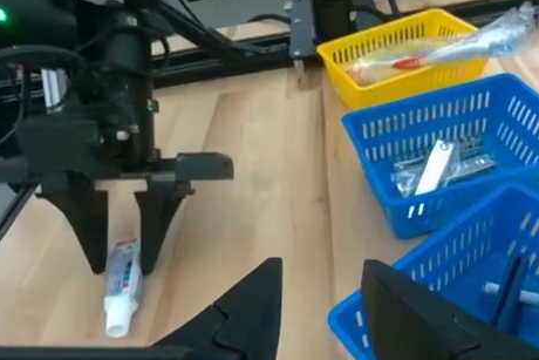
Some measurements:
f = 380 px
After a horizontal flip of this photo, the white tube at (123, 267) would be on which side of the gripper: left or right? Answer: right
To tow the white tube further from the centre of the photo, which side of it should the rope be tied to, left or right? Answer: left
